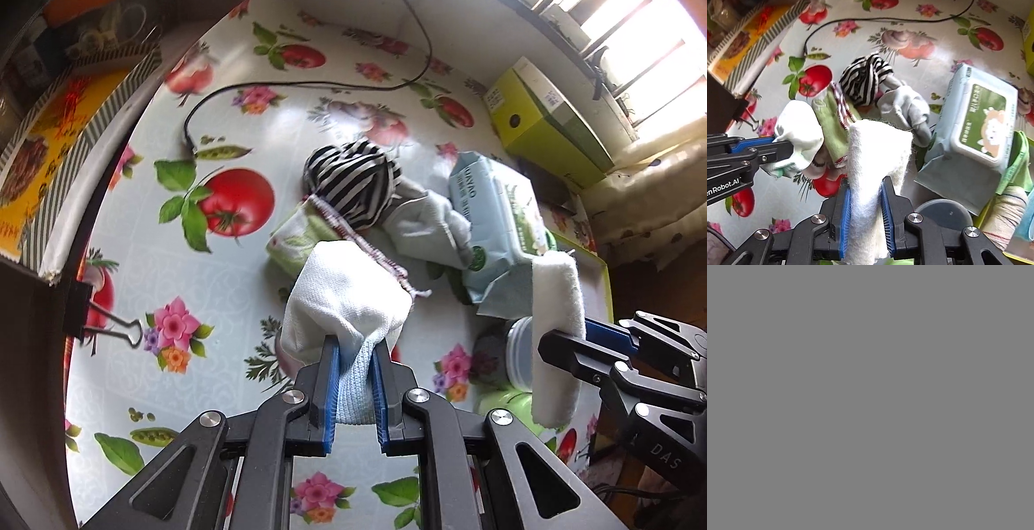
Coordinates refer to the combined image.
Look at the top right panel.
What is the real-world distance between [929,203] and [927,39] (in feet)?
0.922

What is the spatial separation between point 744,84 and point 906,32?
0.379 metres

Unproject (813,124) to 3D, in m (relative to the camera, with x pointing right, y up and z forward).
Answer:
(-0.060, 0.009, 0.193)

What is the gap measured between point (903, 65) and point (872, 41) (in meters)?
0.083

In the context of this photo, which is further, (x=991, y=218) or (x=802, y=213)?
(x=802, y=213)

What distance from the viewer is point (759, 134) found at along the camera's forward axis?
298mm

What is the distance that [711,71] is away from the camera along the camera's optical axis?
0.405m

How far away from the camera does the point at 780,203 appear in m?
0.251

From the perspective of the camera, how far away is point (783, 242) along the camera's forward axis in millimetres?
66

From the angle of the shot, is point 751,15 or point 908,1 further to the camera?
point 751,15

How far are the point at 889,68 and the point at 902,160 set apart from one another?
162mm

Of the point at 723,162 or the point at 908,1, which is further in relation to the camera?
the point at 908,1

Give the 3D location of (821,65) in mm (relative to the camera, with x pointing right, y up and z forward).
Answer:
(-88, 124, 319)

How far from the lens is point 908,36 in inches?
12.26

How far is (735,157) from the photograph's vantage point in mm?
115

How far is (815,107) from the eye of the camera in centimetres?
26.0

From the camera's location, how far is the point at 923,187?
0.749 ft
